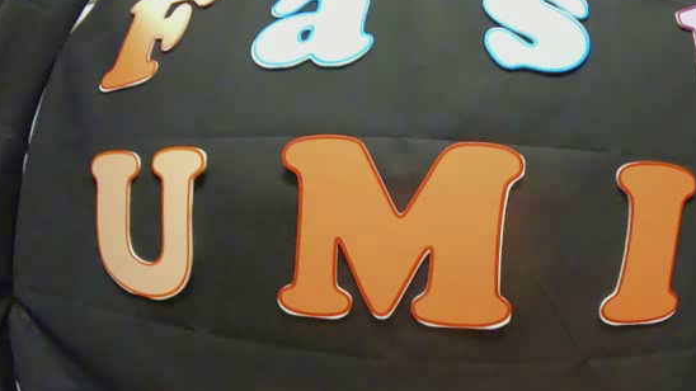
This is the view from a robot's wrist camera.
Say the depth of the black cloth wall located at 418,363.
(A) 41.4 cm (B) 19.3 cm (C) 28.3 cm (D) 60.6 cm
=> D
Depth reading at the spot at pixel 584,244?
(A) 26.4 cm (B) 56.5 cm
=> B
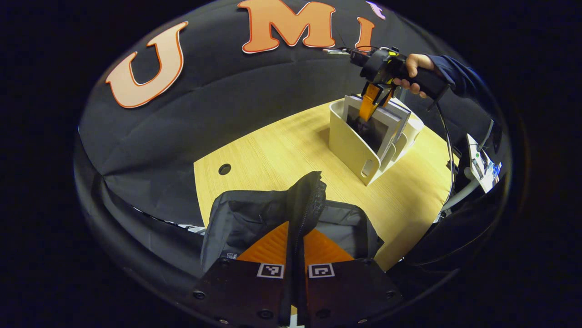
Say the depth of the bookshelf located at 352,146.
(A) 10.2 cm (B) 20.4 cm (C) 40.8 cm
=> C
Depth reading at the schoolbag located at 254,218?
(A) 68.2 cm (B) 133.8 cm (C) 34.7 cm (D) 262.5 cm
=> C
